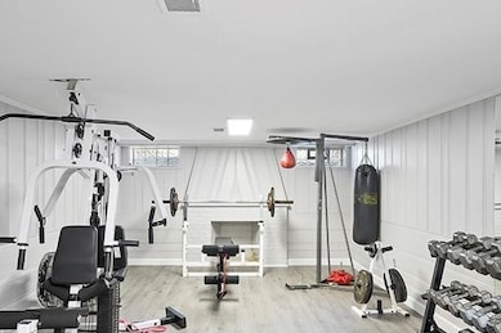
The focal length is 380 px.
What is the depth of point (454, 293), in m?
2.892
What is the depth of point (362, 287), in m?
4.232
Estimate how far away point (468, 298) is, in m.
2.730
